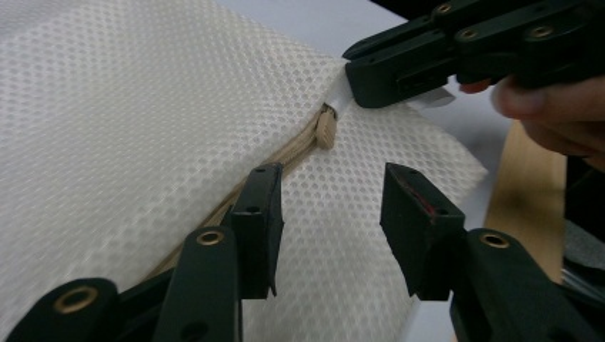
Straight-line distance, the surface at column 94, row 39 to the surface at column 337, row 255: 17 cm.
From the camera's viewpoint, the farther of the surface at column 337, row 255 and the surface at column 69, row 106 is the surface at column 69, row 106.
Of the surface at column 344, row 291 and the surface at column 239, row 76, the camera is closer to the surface at column 344, row 291.
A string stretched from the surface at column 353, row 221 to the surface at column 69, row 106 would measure 14 cm.
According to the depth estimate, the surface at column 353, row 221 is 12 cm from the camera.
